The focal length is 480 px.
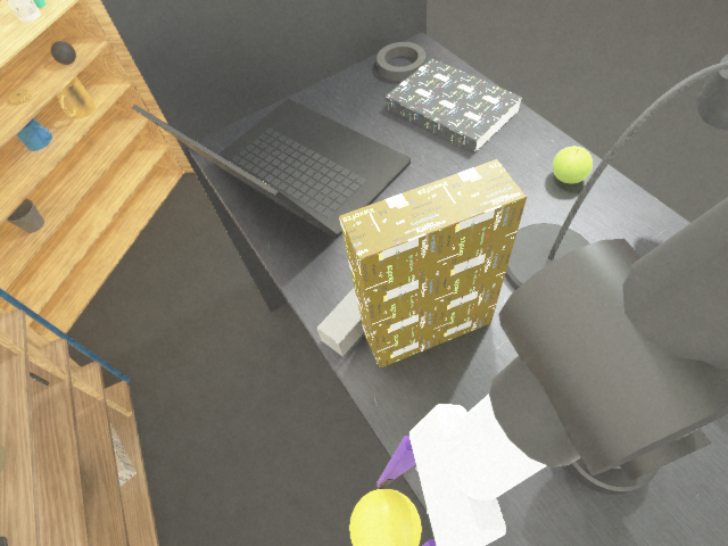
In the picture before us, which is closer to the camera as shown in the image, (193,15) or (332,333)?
(332,333)

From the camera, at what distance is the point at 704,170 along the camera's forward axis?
1.802 metres

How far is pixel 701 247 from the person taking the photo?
0.709 feet

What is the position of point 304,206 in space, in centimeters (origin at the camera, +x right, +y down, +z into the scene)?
(-11.0, -12.2, 88.6)

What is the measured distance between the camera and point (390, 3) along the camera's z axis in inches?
41.88

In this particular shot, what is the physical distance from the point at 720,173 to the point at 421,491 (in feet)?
5.992

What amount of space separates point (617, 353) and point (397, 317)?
384 mm

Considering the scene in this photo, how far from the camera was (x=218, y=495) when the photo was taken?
134.6cm

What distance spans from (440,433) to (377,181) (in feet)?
1.992

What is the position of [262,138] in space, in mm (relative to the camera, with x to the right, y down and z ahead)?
(-210, -278, 996)

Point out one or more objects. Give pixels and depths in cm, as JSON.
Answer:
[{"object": "ball", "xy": [385, 520], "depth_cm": 42.7}, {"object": "laptop", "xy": [305, 163], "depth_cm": 94.5}, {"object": "book", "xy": [453, 105], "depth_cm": 96.6}]

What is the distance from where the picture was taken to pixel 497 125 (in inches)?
37.31

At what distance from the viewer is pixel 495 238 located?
1.766 feet

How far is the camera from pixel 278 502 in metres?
1.322

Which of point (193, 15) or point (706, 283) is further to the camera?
point (193, 15)

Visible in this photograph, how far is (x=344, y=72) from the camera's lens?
1.111 m

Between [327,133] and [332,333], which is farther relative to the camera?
[327,133]

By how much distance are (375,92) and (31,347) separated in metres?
1.035
